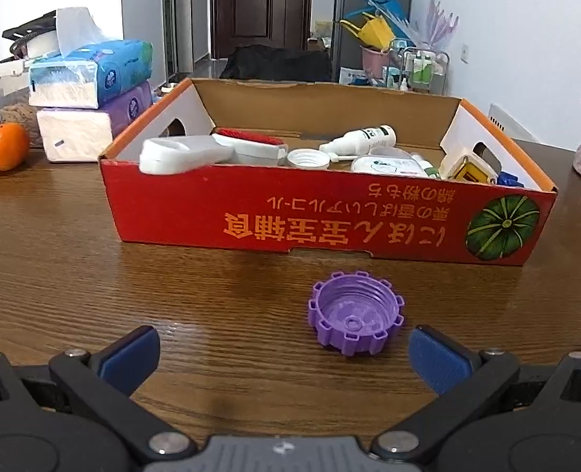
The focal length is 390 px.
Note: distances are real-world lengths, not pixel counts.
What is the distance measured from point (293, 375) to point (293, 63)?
1560 mm

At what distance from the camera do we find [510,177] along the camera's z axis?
11.22 inches

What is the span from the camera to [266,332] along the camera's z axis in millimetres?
221

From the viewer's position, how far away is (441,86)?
1777 mm

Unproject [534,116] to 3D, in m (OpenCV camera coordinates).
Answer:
(0.763, -0.370, 1.016)

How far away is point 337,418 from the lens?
0.583 ft

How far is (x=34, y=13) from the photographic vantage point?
2039 millimetres

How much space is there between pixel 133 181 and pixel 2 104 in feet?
1.136

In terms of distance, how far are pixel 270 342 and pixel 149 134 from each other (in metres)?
0.202

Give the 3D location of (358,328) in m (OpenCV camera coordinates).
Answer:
(0.037, 0.051, 0.209)

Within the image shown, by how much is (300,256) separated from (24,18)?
3.092 meters

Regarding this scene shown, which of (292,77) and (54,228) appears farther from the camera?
(292,77)

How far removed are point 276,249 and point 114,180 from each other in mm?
123

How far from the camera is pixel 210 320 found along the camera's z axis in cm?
22.6

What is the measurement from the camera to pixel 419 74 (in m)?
1.663

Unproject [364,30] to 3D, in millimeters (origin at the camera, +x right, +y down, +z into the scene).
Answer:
(489, -1344, 2287)

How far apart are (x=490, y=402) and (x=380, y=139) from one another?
1.211 feet

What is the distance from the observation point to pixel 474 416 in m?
0.068

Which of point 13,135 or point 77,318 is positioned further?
point 13,135

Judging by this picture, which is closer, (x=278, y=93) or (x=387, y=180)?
(x=387, y=180)

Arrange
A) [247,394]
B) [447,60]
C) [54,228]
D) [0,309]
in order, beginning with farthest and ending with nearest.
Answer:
[447,60] → [54,228] → [0,309] → [247,394]

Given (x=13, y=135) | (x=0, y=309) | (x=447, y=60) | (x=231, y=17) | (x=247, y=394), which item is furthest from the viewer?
(x=231, y=17)

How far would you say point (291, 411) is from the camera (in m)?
0.180
